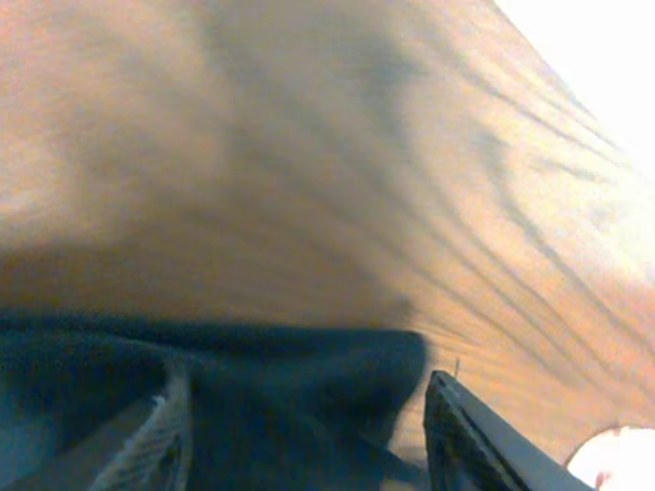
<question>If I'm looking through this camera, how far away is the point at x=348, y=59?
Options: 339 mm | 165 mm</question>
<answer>165 mm</answer>
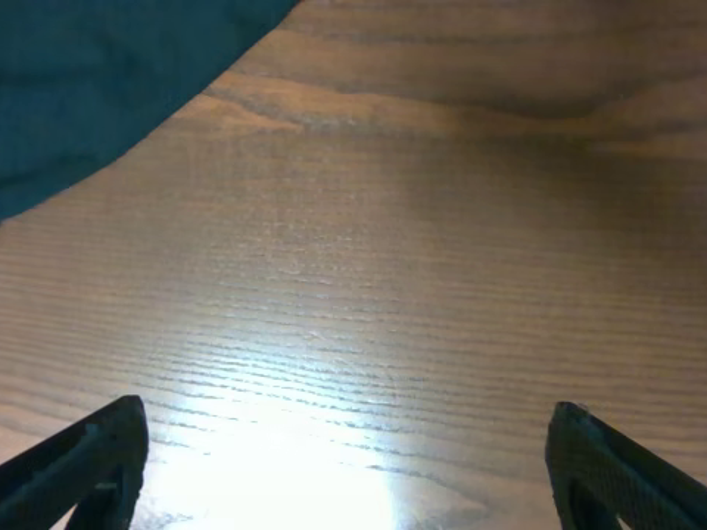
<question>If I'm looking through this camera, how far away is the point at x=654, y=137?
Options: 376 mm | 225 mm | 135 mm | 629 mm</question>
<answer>225 mm</answer>
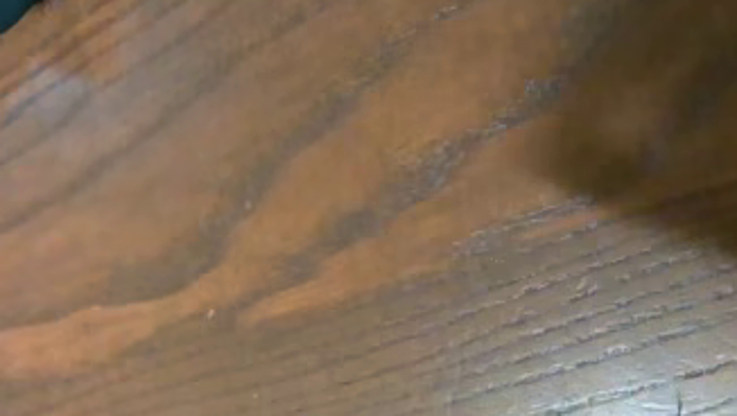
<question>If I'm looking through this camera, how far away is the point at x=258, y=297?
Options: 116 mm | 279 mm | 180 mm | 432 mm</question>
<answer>180 mm</answer>
